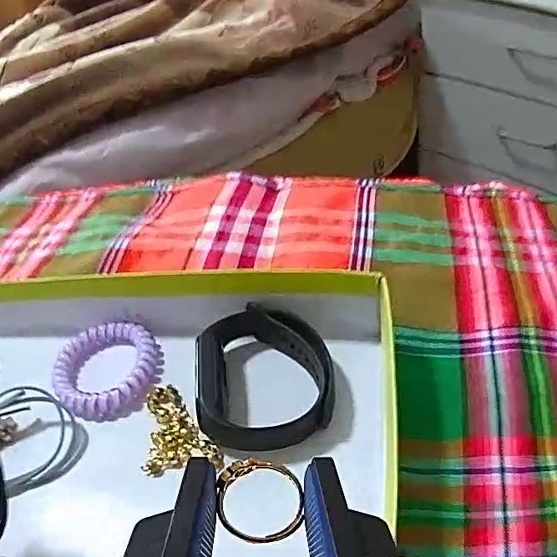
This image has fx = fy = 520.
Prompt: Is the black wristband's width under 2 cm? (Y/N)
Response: N

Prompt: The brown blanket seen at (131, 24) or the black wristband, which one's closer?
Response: black wristband

